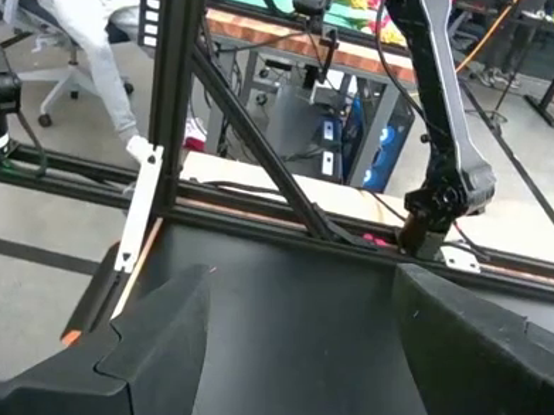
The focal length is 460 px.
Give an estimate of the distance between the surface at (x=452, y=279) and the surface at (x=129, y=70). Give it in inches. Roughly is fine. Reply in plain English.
Between the surface at (x=452, y=279) and the surface at (x=129, y=70), the distance is 104 inches.

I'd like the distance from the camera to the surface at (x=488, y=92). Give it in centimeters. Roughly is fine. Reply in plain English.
The camera is separated from the surface at (x=488, y=92) by 431 centimeters.

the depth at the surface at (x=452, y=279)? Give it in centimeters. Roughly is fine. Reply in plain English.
From the viewpoint of this photo, the surface at (x=452, y=279) is 63 centimeters away.

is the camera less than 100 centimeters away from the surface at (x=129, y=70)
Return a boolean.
false

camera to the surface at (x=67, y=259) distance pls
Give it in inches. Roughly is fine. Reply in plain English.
Looking through the camera, the surface at (x=67, y=259) is about 63 inches away.

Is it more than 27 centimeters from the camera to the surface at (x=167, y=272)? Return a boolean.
true

